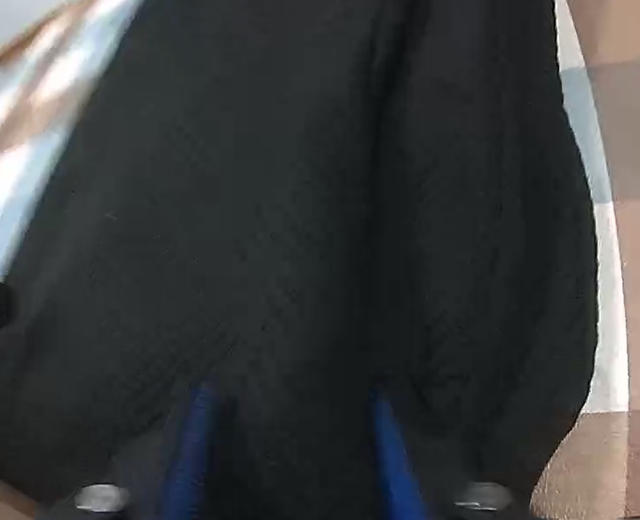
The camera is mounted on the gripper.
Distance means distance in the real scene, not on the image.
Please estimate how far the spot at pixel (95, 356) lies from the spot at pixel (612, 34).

roughly 24.5 cm

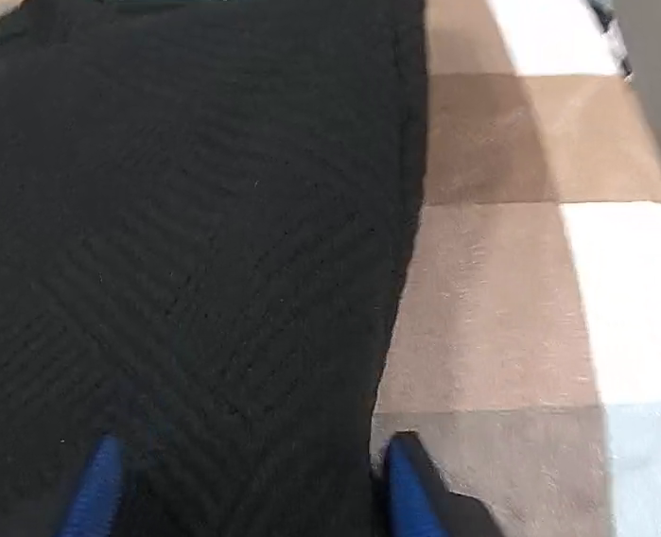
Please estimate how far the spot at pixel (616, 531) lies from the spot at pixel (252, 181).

roughly 13.8 cm

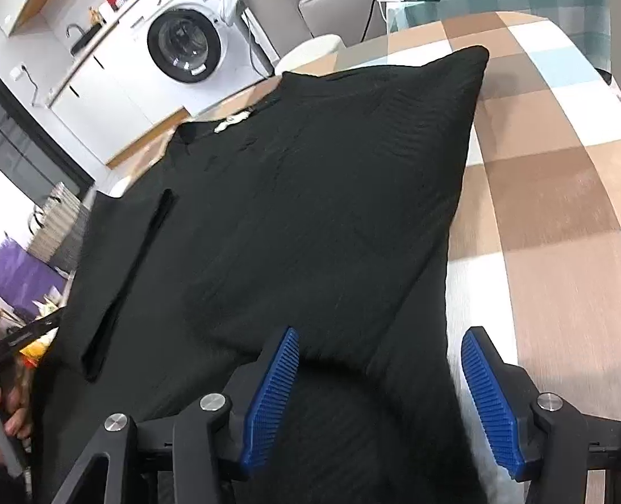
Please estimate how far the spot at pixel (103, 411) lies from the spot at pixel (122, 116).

roughly 265.1 cm

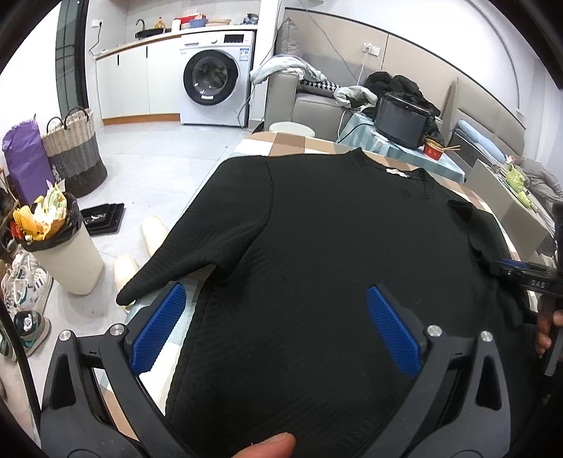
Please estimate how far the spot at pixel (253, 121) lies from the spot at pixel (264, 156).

roughly 162.4 cm

